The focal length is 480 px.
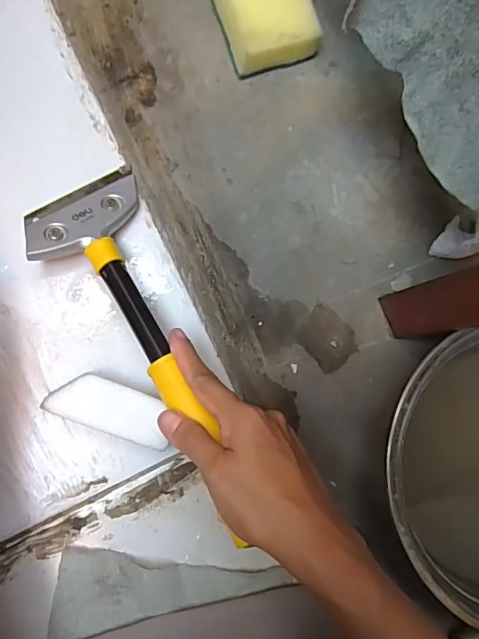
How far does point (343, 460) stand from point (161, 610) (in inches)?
7.42

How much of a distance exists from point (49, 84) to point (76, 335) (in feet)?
0.678

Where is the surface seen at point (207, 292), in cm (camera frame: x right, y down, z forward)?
(-2.7, -2.1, 40.0)

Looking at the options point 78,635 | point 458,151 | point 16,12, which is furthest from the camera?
point 16,12

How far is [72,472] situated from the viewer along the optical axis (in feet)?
1.161

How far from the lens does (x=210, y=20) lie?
0.430m

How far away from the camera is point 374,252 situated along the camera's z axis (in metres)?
0.435

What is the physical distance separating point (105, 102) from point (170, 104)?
0.176ft

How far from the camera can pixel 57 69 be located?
1.311 ft

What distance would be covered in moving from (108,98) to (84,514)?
0.338m

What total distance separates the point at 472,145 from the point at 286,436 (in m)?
0.190

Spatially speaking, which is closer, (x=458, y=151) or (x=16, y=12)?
(x=458, y=151)

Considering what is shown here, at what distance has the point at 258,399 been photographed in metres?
0.396

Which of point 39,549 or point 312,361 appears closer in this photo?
point 39,549

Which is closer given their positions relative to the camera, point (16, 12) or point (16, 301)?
point (16, 301)

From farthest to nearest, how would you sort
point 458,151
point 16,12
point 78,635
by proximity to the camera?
point 16,12
point 78,635
point 458,151

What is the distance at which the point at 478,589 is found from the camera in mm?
359

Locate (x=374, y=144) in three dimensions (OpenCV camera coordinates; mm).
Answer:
(118, -153, 448)

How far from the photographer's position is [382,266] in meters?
0.434

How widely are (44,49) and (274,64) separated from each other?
189 mm

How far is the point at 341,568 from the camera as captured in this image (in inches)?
9.60

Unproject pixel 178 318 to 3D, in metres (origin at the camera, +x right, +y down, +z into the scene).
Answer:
(-0.050, 0.000, 0.389)

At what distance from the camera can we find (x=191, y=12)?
1.408 feet
